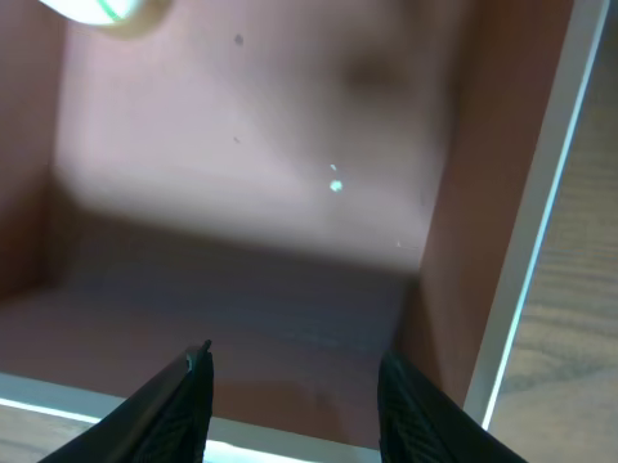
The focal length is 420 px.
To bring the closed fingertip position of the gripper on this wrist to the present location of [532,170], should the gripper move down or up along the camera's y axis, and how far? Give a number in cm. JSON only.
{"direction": "up", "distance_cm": 5.2}

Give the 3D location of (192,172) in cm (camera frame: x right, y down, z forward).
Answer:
(-5.6, -2.8, 19.9)

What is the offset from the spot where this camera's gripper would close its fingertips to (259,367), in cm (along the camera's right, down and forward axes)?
(-1.7, 2.3, 8.0)

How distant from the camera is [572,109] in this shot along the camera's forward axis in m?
0.119

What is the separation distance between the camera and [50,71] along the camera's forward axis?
183 mm

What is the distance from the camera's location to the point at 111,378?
0.137m

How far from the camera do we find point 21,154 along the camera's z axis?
0.175 meters

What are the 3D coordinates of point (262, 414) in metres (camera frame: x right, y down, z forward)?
(-0.016, 0.062, 0.140)

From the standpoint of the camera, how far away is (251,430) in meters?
0.131

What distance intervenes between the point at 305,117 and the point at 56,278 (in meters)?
0.149

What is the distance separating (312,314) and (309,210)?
52 millimetres

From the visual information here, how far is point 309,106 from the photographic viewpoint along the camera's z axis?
19.4 cm

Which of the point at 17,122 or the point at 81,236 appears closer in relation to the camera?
the point at 17,122

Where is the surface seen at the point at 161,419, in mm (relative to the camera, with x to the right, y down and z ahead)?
(-22, 29, 62)

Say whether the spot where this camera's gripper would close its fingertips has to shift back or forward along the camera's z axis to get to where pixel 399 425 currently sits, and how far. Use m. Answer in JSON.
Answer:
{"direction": "back", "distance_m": 0.017}

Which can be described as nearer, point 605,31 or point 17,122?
point 17,122

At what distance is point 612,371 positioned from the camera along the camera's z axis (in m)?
0.212

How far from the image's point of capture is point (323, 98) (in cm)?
19.3

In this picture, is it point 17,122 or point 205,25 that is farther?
point 205,25

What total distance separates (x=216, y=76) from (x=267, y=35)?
0.097 ft

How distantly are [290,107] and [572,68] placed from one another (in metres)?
0.113

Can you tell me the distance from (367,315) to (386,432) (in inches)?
4.73

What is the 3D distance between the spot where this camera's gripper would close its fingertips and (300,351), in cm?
10.5

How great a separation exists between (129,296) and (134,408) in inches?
6.26

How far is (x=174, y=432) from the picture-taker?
0.069m
